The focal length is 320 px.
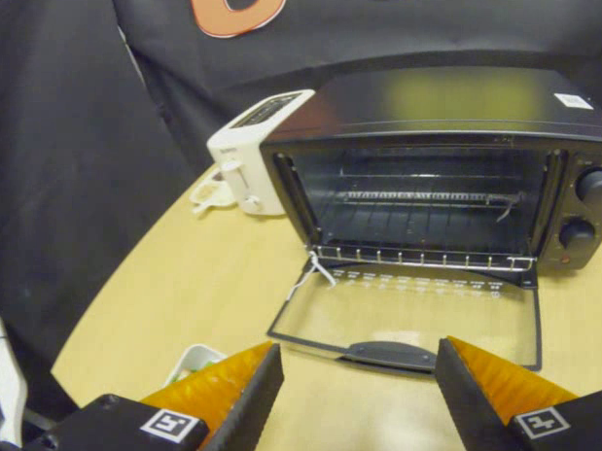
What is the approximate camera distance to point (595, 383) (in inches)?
5.74

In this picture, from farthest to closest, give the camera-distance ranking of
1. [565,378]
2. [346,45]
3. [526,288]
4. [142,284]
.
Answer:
1. [346,45]
2. [142,284]
3. [526,288]
4. [565,378]

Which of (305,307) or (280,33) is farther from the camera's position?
(280,33)

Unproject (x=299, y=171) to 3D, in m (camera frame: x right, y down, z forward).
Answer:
(-0.003, -0.060, 0.307)

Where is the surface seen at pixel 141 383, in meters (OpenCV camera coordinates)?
(-0.207, 0.214, 0.309)

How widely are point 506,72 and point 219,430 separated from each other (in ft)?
1.417

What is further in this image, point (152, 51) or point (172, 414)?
point (152, 51)

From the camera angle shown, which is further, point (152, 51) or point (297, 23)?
point (152, 51)

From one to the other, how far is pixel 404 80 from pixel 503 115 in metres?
0.156

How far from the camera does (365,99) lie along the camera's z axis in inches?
11.67

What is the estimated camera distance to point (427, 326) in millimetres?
271

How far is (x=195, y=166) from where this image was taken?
0.914 m

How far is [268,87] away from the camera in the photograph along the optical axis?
26.67 inches

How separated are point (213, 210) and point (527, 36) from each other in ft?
2.383

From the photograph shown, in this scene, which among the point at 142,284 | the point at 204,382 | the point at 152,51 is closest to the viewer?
the point at 204,382

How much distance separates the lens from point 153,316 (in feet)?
1.328

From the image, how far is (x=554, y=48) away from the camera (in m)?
0.374

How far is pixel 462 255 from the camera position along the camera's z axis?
0.909 ft

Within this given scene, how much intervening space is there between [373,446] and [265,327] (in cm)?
18.5

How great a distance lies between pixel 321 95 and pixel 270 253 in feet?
0.791

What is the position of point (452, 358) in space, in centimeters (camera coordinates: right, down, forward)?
(6.1, 6.5, 11.2)

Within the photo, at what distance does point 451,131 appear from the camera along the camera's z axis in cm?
20.2

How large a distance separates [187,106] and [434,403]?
904 mm
